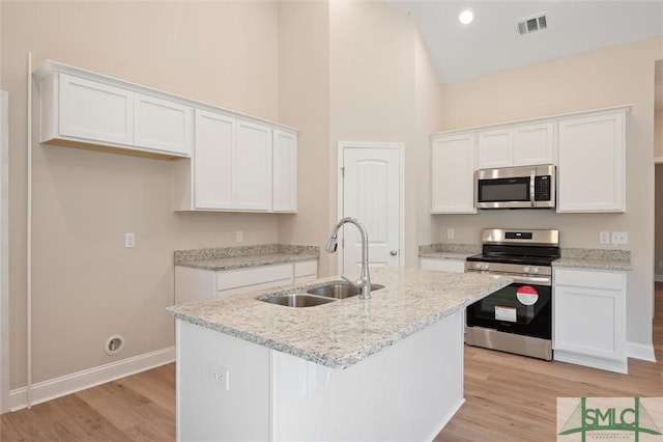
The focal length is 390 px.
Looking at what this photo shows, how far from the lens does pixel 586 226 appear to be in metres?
3.95

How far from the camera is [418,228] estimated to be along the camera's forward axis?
4.40 m

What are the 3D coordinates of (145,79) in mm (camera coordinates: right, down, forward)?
(-1624, -1235, 3416)

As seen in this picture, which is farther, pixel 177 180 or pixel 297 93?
pixel 297 93

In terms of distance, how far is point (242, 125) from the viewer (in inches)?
153

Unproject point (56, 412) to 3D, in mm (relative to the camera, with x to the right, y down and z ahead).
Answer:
(-1844, 1281, 2621)

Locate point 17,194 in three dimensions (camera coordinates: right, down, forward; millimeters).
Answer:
(-2159, -181, 2686)

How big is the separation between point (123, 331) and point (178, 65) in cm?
243

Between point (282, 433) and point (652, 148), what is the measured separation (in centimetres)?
415

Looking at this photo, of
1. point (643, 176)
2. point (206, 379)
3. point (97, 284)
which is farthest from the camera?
point (643, 176)

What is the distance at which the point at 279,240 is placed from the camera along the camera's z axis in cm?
476

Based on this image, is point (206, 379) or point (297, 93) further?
point (297, 93)

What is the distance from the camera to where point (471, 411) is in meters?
2.63

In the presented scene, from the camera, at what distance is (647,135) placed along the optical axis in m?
3.66

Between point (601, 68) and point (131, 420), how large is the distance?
510 cm

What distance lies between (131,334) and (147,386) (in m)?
0.50

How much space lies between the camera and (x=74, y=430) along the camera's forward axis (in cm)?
241

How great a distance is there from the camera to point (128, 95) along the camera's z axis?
297 cm

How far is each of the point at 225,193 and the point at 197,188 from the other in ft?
1.03

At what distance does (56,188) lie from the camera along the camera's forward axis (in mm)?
2867

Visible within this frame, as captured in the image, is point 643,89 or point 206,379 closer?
point 206,379

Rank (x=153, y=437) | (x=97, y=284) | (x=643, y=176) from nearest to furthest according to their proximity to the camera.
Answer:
(x=153, y=437), (x=97, y=284), (x=643, y=176)

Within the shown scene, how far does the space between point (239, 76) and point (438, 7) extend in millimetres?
2271
